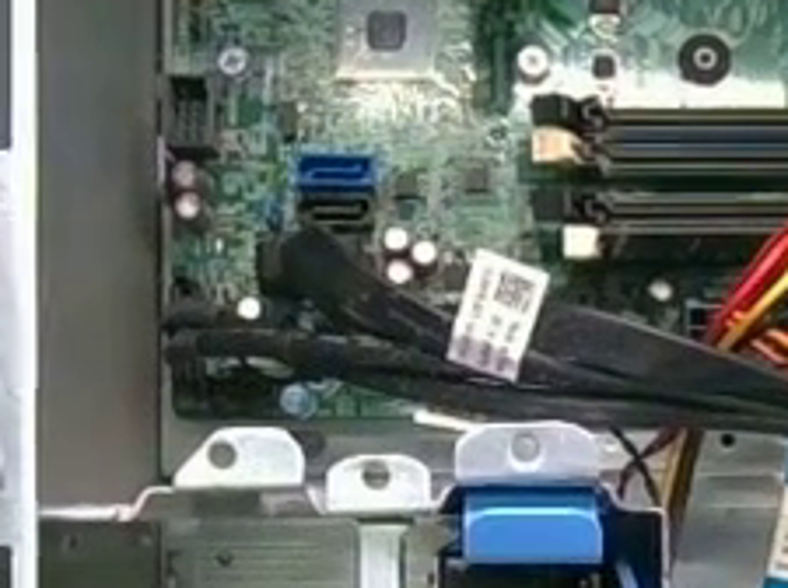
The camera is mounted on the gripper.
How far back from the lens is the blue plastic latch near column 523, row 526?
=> 16.5cm
